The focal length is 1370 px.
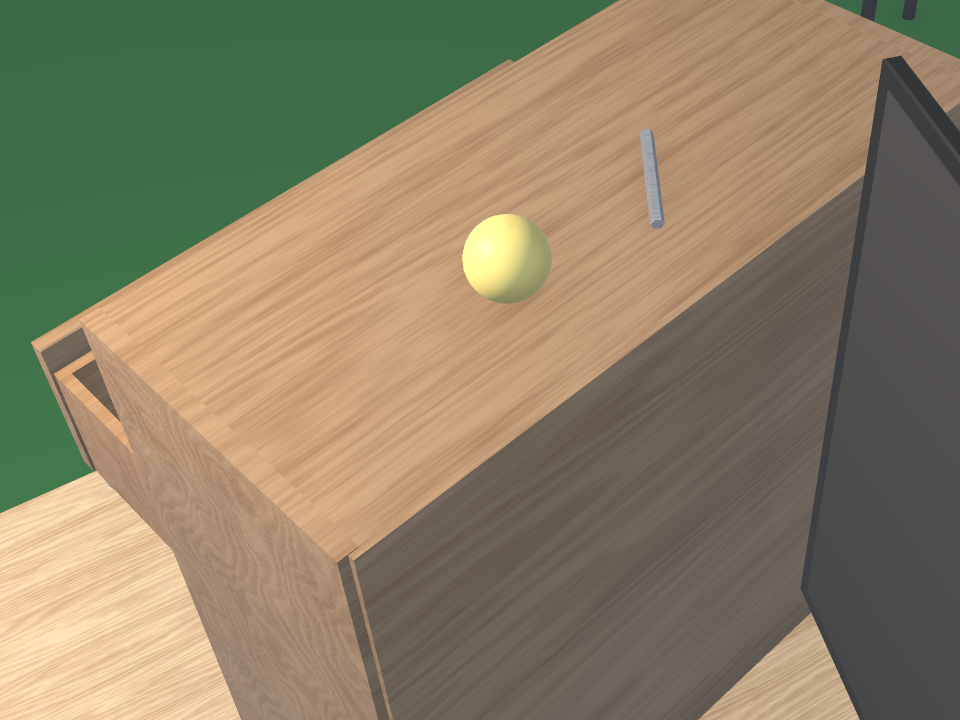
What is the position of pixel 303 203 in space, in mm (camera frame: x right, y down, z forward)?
(-88, -78, 683)

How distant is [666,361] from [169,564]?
0.541 meters

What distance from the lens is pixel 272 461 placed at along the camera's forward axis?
56.7 cm

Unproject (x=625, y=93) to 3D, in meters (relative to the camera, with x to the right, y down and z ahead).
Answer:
(0.077, -0.141, 0.725)

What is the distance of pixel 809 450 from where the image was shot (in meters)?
0.799

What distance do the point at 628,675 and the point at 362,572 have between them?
0.295 meters

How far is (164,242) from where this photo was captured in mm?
2711

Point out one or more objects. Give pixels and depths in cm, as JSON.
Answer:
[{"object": "ball", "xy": [507, 258], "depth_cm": 59.3}]

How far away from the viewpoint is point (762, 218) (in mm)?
648

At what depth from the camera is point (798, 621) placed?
0.949m

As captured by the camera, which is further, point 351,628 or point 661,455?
point 661,455

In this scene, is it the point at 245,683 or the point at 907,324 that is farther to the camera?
the point at 245,683

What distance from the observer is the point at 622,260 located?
635 mm

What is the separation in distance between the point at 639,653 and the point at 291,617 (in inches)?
9.18

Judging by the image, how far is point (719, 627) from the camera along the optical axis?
2.778 feet

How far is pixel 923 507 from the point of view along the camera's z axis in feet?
1.941

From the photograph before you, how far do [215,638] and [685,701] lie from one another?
0.299 meters

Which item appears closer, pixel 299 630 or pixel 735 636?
pixel 299 630
